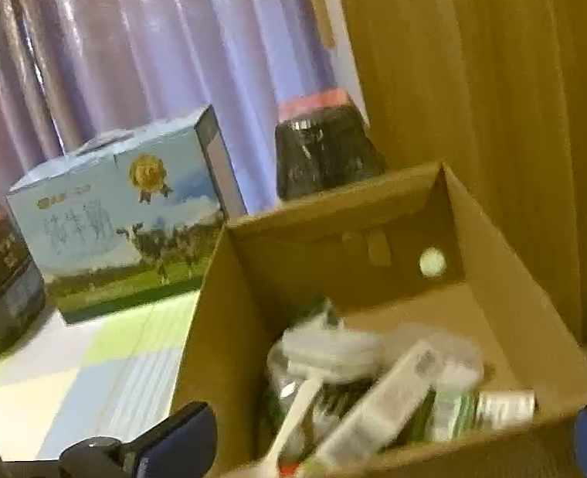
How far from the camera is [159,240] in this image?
696 millimetres

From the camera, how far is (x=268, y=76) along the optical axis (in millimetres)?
1542

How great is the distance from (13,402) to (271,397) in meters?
0.366

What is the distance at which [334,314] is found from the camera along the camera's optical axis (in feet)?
1.681

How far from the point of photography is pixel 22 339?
76.0 cm

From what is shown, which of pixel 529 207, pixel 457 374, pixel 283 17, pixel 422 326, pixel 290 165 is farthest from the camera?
pixel 283 17

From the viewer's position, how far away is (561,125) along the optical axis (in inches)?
31.75

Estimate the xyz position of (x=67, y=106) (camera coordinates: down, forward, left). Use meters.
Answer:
(-0.382, 1.565, 0.664)

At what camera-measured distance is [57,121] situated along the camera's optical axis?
5.163 ft

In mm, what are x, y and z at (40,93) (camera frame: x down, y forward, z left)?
(-421, 1547, 751)

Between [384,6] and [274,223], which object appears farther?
[384,6]

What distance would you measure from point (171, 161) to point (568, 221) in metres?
0.631

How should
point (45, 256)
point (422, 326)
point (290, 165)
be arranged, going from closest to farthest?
point (422, 326), point (290, 165), point (45, 256)

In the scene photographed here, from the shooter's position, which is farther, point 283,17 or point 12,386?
point 283,17

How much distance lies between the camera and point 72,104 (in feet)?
5.169

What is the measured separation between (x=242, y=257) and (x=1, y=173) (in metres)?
1.441

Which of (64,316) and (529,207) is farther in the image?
(529,207)

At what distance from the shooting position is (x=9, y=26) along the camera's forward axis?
146.1cm

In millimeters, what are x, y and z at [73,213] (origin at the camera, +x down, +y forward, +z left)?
(-33, 683, 274)

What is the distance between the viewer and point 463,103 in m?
0.795

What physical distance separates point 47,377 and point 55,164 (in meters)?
0.274

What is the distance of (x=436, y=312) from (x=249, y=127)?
3.864ft

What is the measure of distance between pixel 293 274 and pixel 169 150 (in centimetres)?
21.9
